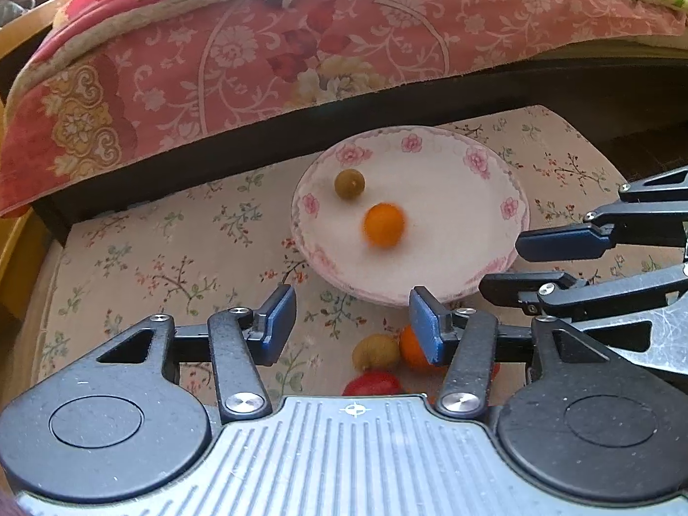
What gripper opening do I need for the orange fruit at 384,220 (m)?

0.030 metres

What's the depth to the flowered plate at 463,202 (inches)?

11.7 inches

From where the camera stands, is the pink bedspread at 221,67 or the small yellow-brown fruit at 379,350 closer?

The small yellow-brown fruit

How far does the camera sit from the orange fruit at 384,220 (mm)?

268 millimetres

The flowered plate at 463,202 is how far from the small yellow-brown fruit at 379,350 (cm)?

14.9 centimetres

